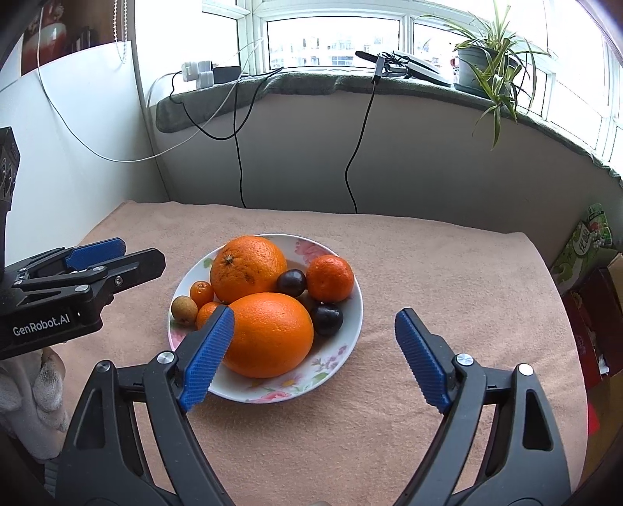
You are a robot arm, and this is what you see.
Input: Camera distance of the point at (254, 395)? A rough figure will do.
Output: 142 mm
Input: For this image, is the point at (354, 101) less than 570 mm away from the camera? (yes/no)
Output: yes
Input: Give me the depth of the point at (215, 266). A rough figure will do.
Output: 203 mm
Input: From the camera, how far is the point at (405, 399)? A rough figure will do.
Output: 154 mm
